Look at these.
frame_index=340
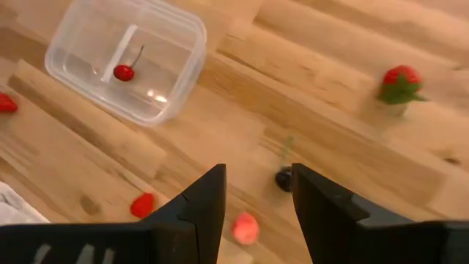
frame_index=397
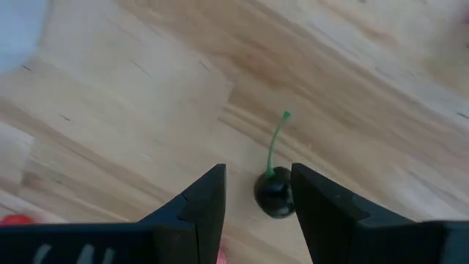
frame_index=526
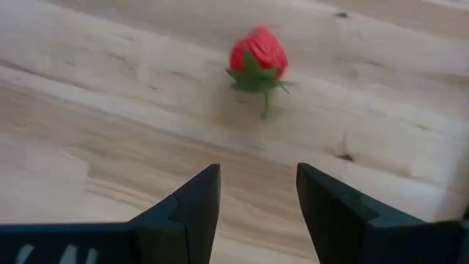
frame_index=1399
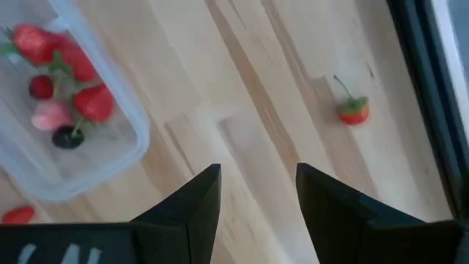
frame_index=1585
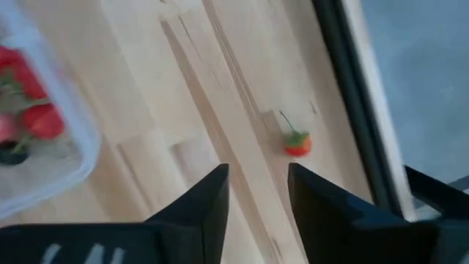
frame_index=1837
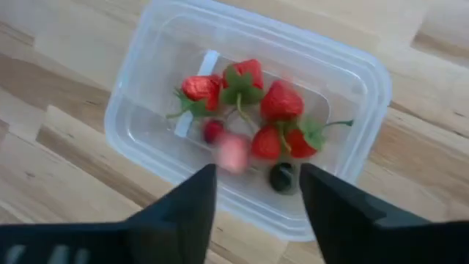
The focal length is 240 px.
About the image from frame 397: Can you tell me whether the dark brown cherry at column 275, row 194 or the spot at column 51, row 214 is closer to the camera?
The dark brown cherry at column 275, row 194.
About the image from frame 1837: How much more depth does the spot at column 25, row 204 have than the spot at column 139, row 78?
3.0 inches.
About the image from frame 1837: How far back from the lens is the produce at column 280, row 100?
6.8 inches.
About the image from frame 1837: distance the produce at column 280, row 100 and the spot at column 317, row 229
4.1 inches.
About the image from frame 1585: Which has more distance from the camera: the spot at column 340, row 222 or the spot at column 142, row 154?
The spot at column 142, row 154.
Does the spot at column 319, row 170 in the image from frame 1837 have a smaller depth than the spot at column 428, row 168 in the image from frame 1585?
Yes.
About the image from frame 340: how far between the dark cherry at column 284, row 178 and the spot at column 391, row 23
7.8 inches.
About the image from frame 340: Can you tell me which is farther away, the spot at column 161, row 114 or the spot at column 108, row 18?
The spot at column 108, row 18.
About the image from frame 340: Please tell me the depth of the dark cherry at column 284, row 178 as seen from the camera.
9.6 inches.
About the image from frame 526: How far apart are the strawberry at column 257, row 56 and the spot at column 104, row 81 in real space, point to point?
4.1 inches.
